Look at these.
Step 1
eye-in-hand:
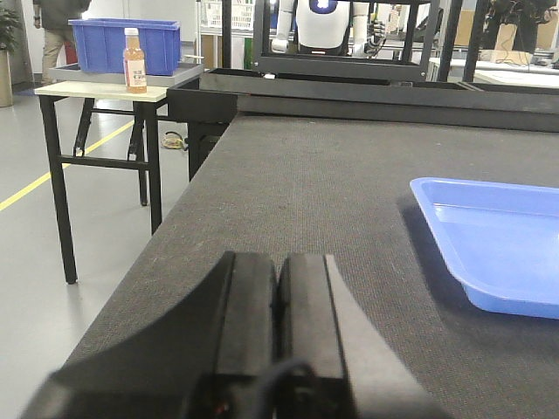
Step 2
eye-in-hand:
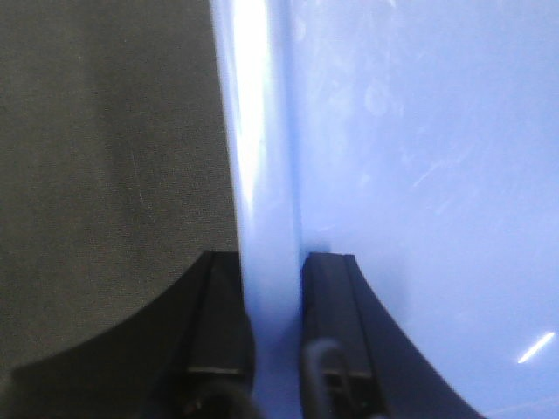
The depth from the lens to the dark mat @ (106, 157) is 0.384m.
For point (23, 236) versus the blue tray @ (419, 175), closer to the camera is the blue tray @ (419, 175).
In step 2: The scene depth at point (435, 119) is 0.137m.
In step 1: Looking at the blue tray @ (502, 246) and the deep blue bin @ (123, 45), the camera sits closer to the blue tray.
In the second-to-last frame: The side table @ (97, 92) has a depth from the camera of 1.204m.
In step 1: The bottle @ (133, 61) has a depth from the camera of 1.179m.
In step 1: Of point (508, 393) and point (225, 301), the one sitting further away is point (508, 393).
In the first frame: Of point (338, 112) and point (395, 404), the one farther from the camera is point (338, 112).
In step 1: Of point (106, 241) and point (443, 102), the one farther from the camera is point (106, 241).
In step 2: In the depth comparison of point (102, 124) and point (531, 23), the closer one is point (531, 23).
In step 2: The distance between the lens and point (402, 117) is 0.136m.
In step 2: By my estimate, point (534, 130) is 0.139m from the camera.
